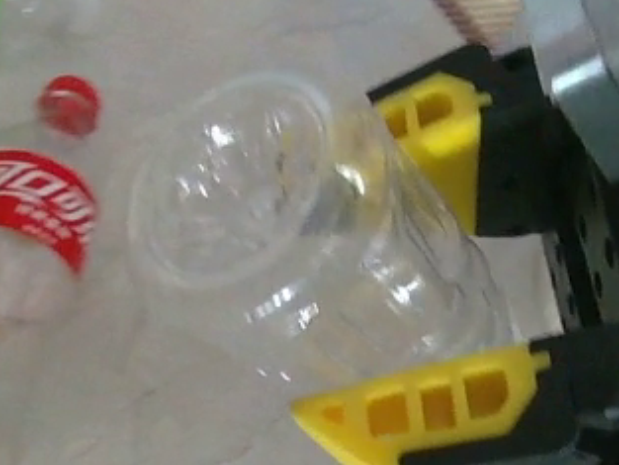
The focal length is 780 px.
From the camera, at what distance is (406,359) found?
0.609 ft

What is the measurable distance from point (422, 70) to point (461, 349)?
7.7 cm

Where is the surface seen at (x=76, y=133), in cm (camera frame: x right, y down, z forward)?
(-12.2, -5.1, 40.6)

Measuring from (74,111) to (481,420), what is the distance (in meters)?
0.30

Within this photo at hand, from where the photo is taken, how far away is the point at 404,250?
6.77 inches

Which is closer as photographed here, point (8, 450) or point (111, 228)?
point (8, 450)

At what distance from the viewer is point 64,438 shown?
1.062ft

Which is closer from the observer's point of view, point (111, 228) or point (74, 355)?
point (74, 355)

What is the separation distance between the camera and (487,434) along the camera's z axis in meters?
0.16

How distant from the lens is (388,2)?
0.73 metres

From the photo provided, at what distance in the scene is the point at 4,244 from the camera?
0.30 metres

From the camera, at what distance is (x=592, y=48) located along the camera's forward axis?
12.7 centimetres

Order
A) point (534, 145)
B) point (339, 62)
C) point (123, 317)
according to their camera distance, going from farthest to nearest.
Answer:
1. point (339, 62)
2. point (123, 317)
3. point (534, 145)

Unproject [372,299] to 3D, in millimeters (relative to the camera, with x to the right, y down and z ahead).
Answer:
(14, 15, 172)

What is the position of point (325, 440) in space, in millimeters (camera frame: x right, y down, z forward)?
(4, 50, 184)

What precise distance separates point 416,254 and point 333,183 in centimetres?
2.6

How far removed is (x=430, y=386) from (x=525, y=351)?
2.2cm

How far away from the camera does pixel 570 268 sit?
217mm

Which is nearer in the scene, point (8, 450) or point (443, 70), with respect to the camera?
point (443, 70)

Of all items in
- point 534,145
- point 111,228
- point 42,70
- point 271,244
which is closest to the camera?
point 271,244

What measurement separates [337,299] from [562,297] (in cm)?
8.8

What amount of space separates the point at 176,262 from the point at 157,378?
0.701 ft

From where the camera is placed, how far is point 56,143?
16.81 inches
